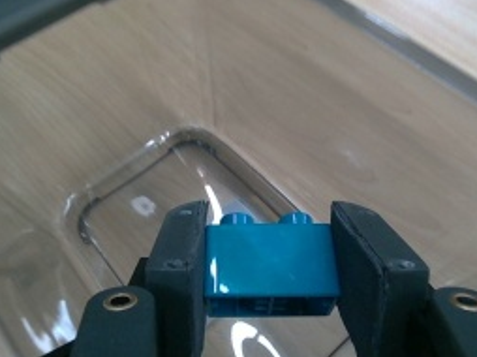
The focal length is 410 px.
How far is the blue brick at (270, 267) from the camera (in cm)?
10.2
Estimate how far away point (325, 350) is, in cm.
21.6
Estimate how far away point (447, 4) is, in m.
0.346
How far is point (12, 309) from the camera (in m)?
0.237
